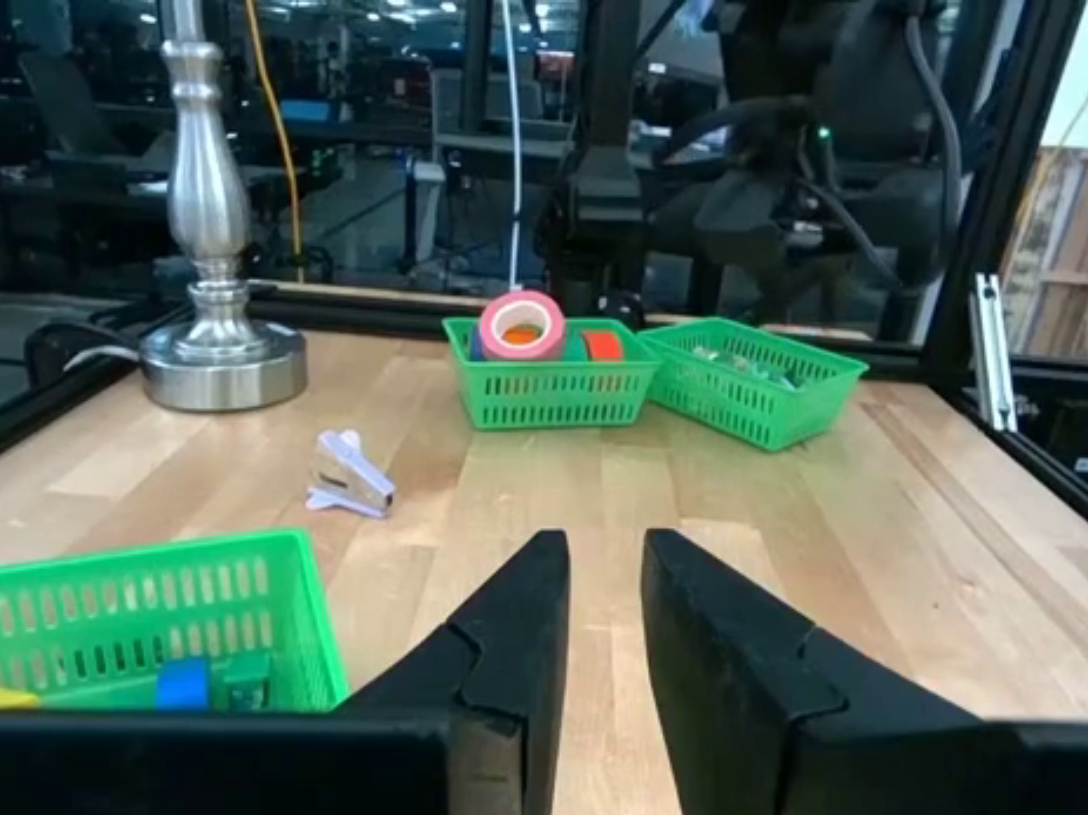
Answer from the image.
Listing them left to right as the camera sees them, which should I name first, the red tape roll or the pale purple staple remover? -> The pale purple staple remover
Suppose the picture is spun 180°: on which side of the red tape roll does the pale purple staple remover land, right or left? -> Right
